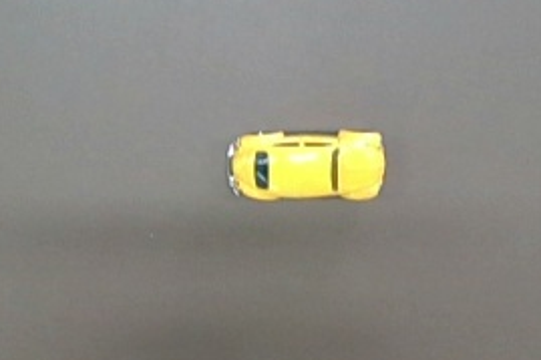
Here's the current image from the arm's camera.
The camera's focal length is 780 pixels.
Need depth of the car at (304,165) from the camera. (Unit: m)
Looks like 0.527m.
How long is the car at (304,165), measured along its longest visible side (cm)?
About 10.8cm, I think.
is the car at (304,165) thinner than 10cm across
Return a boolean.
True
